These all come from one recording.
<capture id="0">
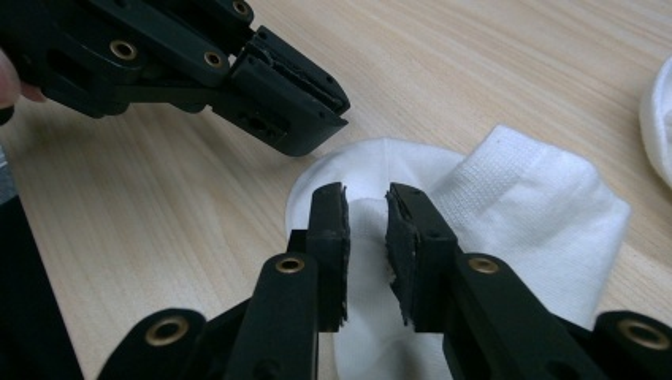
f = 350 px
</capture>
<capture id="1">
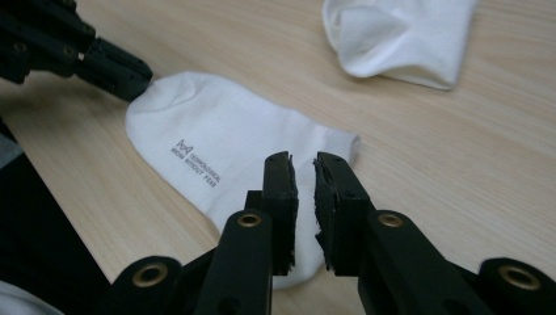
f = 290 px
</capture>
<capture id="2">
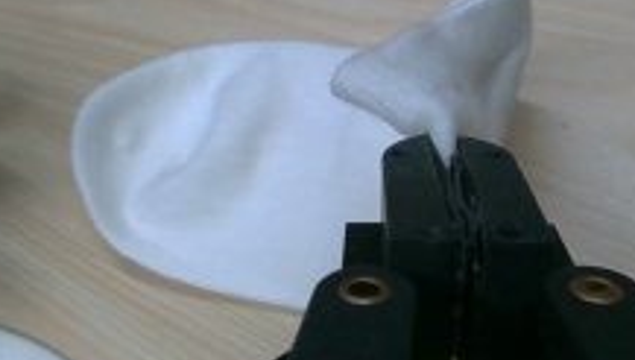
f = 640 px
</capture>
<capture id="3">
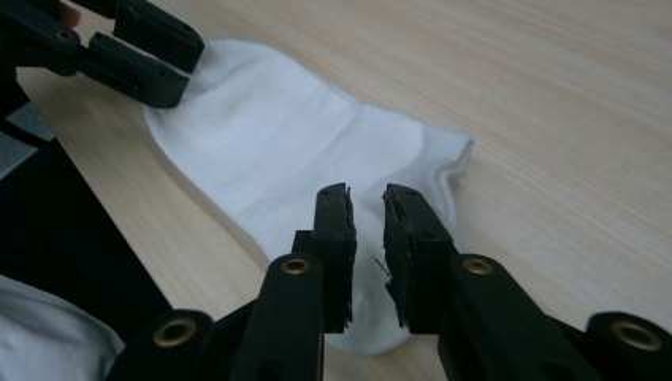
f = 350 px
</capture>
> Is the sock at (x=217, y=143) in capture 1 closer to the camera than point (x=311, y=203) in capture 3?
no
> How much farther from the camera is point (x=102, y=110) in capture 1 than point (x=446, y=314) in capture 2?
5.6 in
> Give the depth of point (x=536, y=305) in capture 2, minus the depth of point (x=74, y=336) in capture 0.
-2.0 in
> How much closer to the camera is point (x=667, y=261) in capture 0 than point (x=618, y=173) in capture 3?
0.9 in
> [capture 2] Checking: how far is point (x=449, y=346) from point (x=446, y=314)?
~0.2 in
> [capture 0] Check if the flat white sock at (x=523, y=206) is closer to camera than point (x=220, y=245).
yes
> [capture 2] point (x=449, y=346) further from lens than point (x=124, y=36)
no
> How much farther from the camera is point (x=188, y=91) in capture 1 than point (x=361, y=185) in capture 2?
1.2 in
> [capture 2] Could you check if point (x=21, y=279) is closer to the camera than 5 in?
no
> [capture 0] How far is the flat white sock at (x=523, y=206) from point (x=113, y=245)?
~5.9 in
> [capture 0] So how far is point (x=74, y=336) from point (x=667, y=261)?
~8.0 in
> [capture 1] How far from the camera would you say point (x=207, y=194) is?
~6.5 in
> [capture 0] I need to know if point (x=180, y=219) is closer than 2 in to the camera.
no
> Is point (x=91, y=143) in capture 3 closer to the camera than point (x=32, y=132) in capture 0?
no
